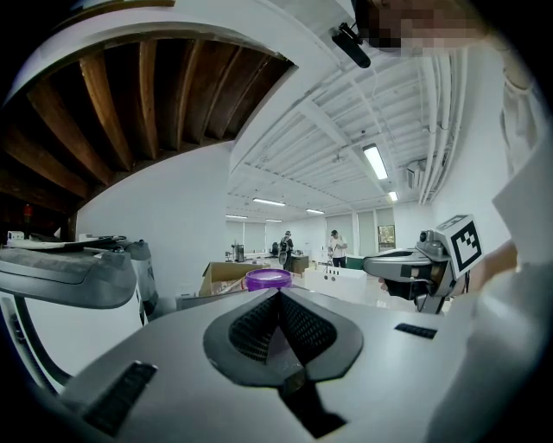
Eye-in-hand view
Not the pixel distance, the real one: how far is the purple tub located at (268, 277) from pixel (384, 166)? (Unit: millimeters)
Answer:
Approximately 2477 mm.
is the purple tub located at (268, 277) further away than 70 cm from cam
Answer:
No.
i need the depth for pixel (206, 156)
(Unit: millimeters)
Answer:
Approximately 1443 mm.
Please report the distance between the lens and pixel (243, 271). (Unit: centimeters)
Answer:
Approximately 120.3 cm.
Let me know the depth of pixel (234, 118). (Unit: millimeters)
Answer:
Approximately 1315 mm.
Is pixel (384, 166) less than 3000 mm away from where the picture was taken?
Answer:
Yes.
